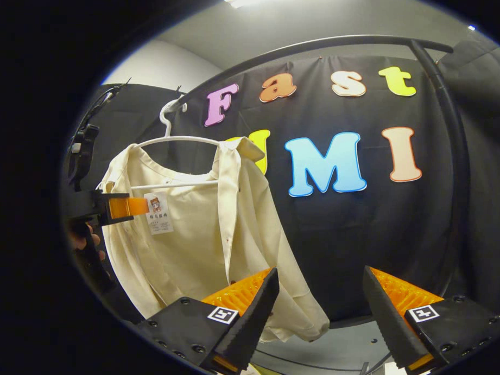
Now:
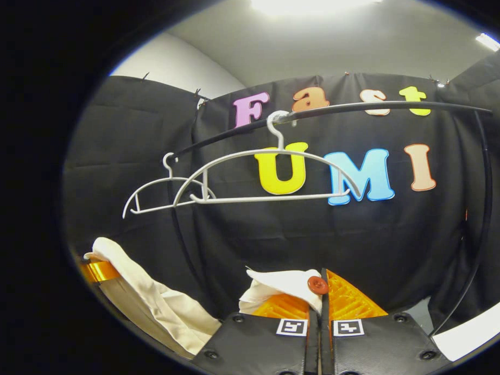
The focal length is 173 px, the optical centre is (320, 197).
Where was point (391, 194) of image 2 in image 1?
[362, 185]
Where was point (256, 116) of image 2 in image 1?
[225, 107]
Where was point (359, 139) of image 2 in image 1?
[327, 124]
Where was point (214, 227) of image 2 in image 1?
hidden
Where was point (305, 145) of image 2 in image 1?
[267, 133]
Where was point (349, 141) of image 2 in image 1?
[316, 127]
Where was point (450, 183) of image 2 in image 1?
[440, 172]
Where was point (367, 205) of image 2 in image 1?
[334, 197]
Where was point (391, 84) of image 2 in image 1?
[370, 65]
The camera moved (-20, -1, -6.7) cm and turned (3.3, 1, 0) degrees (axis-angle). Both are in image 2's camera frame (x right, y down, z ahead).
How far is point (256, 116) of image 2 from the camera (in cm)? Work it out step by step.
In image 1: (225, 107)
Lens distortion: too large to triangulate
Depth ≈ 93.1 cm
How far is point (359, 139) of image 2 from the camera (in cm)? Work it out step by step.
In image 1: (327, 124)
Lens distortion: too large to triangulate
Depth ≈ 90.9 cm
